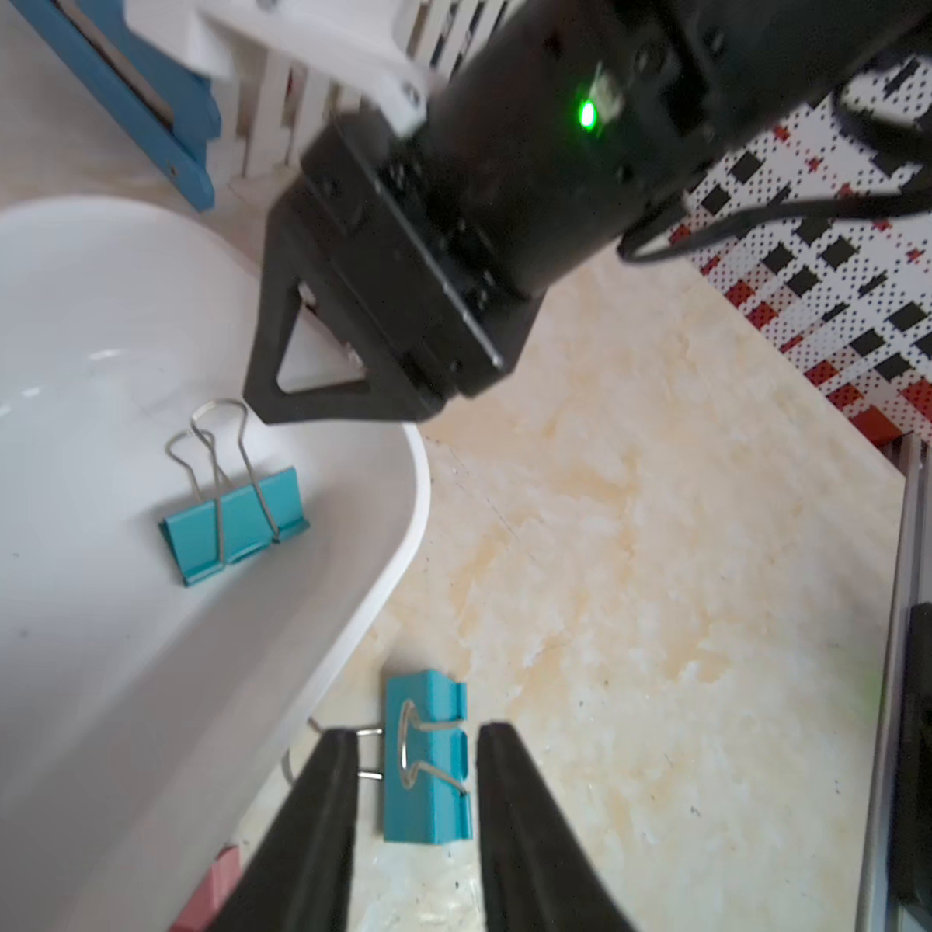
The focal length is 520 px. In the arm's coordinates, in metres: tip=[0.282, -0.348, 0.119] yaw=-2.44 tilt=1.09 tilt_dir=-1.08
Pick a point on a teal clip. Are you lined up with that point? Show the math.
Teal clip: at (425, 758)
Going straight down, the gripper lands at: (296, 788)
Offset right in the picture ≈ 0.041 m
Offset up in the picture ≈ 0.008 m
Picture right, in the arm's axes = (cos(yaw), sin(yaw)) = (cos(-2.44), sin(-2.44)) = (-0.764, -0.645)
Picture up, in the arm's axes = (-sin(yaw), cos(yaw)) = (0.645, -0.764)
Move = offset right × picture right + offset up × picture up = 0.041 × (-0.764, -0.645) + 0.008 × (0.645, -0.764) = (-0.026, -0.033) m
Goal = tip + move = (0.282, -0.348) + (-0.026, -0.033) = (0.256, -0.381) m
Length of the move = √((-0.026)² + (-0.033)²) = 0.042 m
Lined up (within 0.02 m)? 0.042 ≥ 0.02, so no
